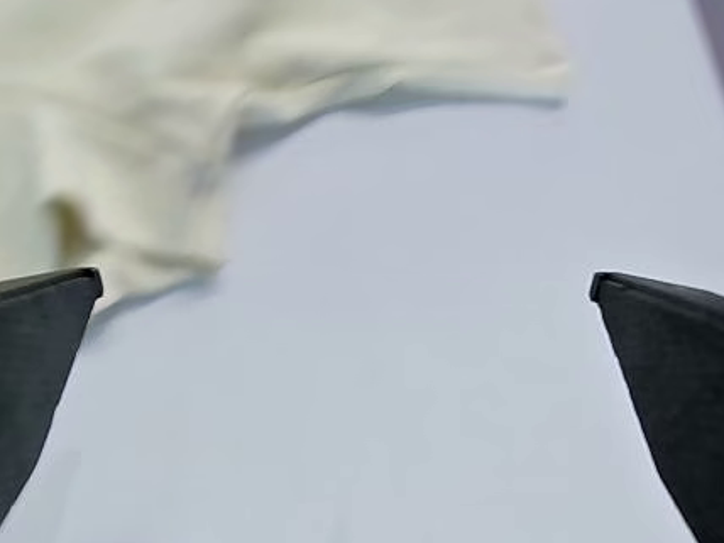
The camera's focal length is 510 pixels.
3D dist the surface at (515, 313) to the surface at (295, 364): 118 millimeters
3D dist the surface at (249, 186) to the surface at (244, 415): 77 millimeters
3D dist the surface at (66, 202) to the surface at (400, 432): 136 millimeters
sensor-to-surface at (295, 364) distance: 175 millimeters
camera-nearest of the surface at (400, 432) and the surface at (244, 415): the surface at (244, 415)
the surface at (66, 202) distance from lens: 128 millimeters
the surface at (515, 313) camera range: 245 millimeters
